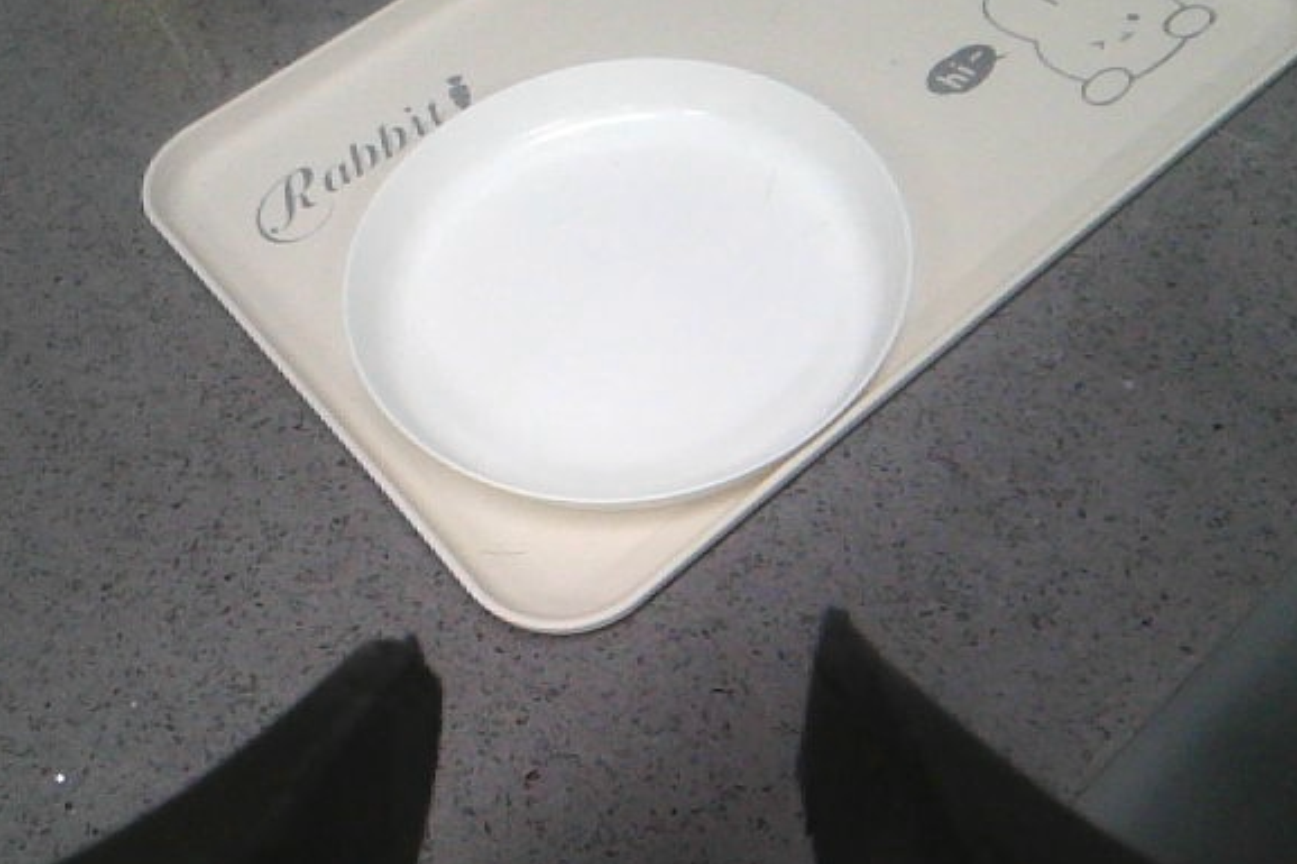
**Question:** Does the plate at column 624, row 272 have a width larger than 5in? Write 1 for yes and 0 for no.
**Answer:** 1

